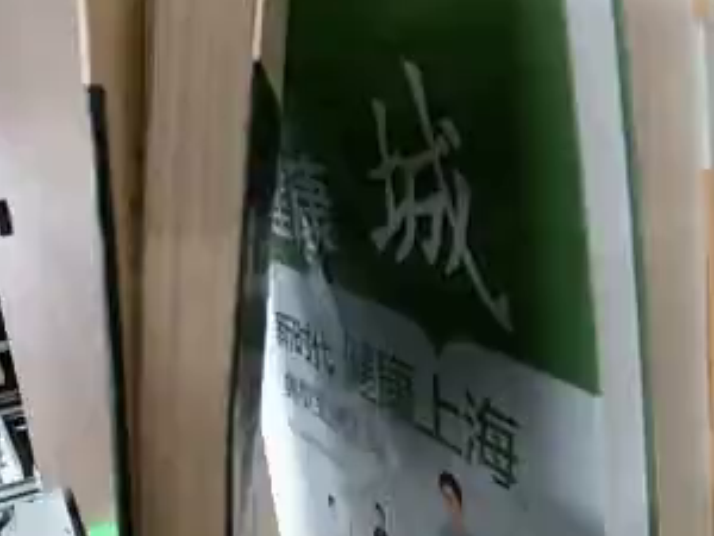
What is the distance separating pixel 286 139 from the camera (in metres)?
0.241

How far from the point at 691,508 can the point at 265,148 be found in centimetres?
9.9

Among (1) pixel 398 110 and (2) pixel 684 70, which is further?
(1) pixel 398 110

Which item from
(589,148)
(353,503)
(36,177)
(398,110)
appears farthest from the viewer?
(36,177)

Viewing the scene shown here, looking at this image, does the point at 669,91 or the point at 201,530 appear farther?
the point at 669,91

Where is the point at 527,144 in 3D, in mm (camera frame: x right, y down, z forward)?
(27, -20, 153)

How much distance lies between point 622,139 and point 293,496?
0.190 meters

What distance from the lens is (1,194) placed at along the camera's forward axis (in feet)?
4.503

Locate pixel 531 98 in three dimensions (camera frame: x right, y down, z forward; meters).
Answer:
(0.027, -0.027, 0.149)

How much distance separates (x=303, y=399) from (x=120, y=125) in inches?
7.20

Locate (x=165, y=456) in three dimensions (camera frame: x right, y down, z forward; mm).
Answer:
(-22, 22, 105)

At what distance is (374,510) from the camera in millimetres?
242

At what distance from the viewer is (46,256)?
1.040 meters

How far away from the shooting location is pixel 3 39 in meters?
1.009

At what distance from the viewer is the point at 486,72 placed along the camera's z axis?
0.519 ft

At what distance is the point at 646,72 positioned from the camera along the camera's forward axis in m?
0.147

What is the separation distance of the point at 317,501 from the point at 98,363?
62.9 centimetres

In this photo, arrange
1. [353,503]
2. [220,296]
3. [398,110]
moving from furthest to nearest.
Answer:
1. [353,503]
2. [398,110]
3. [220,296]

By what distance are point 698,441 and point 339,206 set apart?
9.6 centimetres

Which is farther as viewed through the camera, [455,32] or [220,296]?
[455,32]

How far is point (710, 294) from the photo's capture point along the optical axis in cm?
16.2

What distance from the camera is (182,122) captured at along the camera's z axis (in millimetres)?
101

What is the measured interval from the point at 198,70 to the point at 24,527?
52.70 inches
